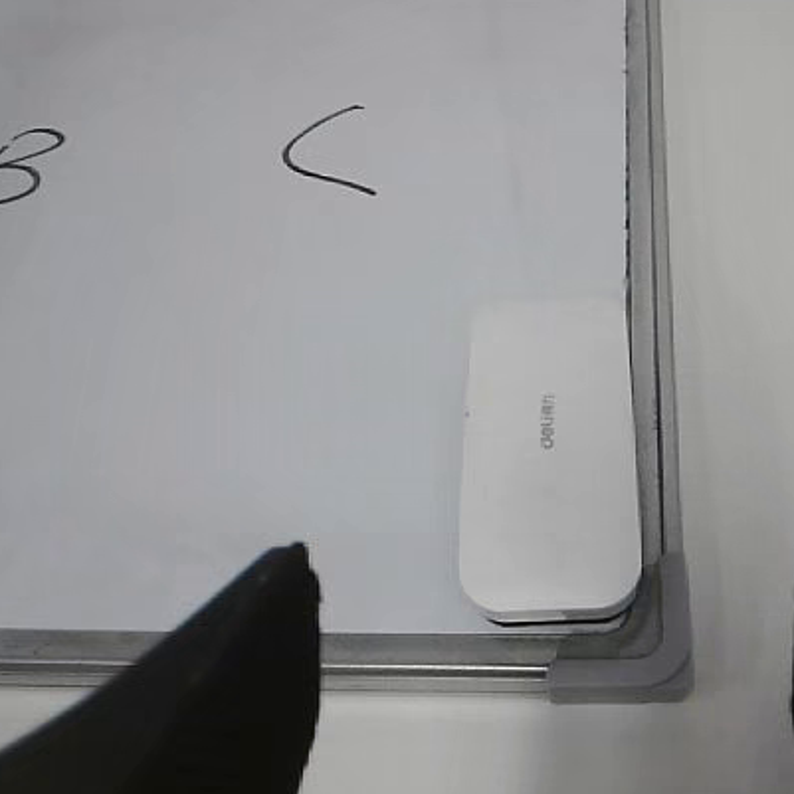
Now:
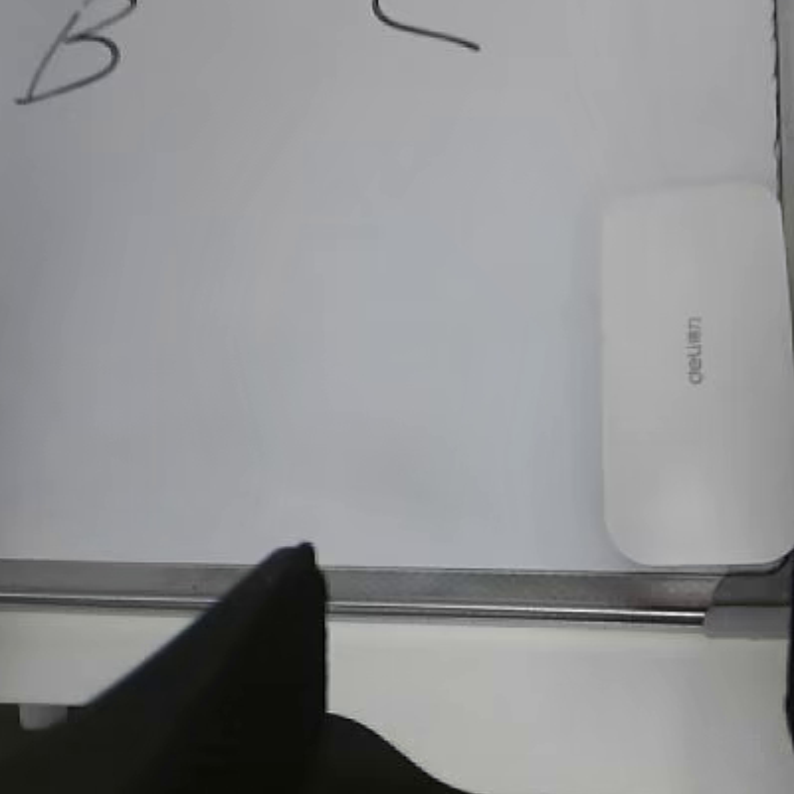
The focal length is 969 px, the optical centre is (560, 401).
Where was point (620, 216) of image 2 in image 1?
[488, 322]
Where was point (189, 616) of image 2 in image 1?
[21, 681]
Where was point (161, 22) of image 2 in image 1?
[84, 158]
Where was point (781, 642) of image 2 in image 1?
[619, 699]
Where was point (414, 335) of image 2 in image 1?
[290, 420]
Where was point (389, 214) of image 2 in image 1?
[277, 319]
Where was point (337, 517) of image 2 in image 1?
[192, 582]
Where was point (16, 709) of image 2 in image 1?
out of view
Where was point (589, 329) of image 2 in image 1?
[454, 417]
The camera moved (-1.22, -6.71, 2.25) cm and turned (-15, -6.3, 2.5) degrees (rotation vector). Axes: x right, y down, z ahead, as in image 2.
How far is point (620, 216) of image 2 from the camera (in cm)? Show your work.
In image 1: (488, 322)
Lens distortion: small
Without the rotation = (488, 322) rotated by (15, 6.3, -2.5) degrees = (585, 56)
Disparity in y = 56 - 216 = -160 px
Pixels from centre = 56 - 401 = -345 px
Depth = (focal length · move down - pixels from centre · move ahead) / disparity = (969 · (-6.71) - (-345) · 2.25) / (-160) = (-6501.99 - (-776.25)) / (-160) = -5725.74 / (-160) = 35.8 cm
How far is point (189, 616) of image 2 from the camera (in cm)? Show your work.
In image 1: (21, 681)
Lens distortion: small
Without the rotation = (21, 681) rotated by (15, 6.3, -2.5) degrees = (178, 431)
Disparity in y = 431 - 616 = -185 px
Pixels from centre = 431 - 401 = 30 px
Depth = (focal length · move down - pixels from centre · move ahead) / disparity = (969 · (-6.71) - 30 · 2.25) / (-185) = (-6501.99 - 67.5) / (-185) = -6569.49 / (-185) = 35.5 cm
